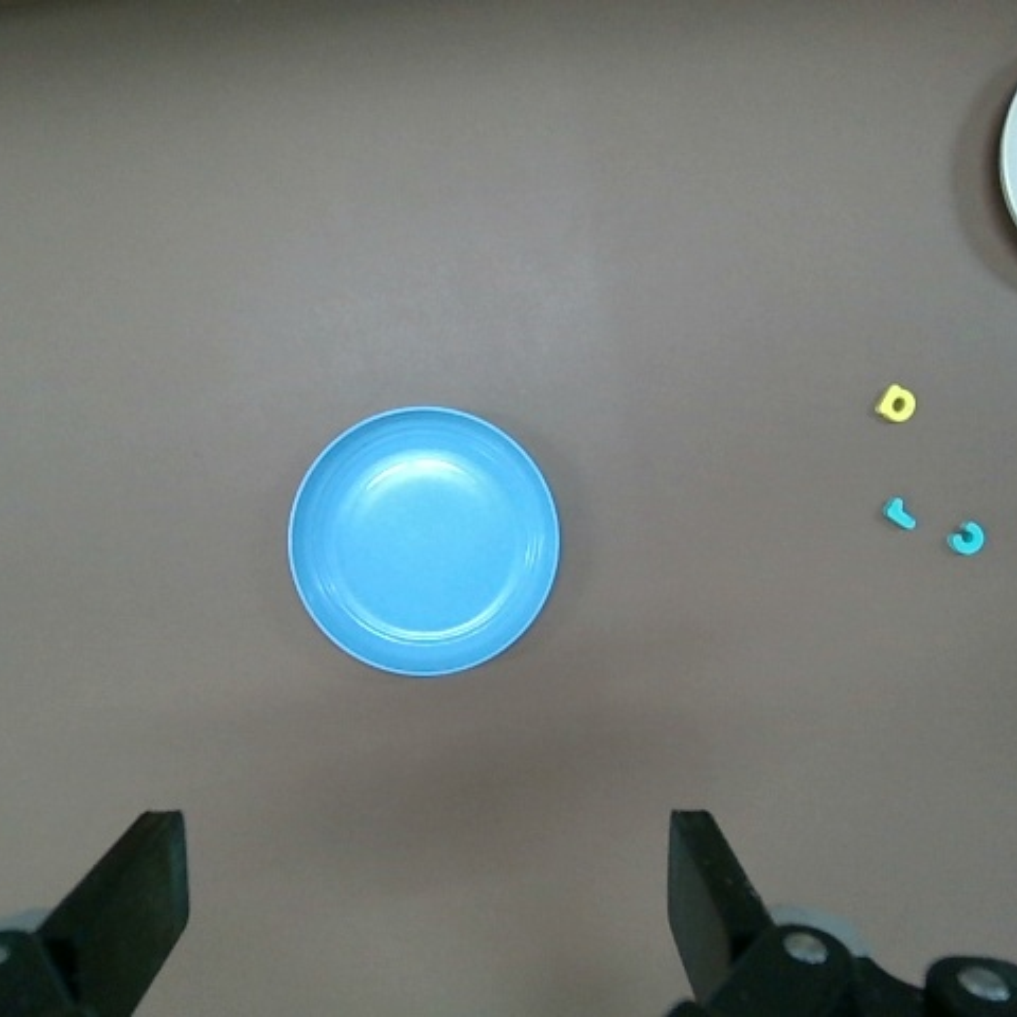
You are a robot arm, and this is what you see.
the blue plate width, estimated: 20 cm
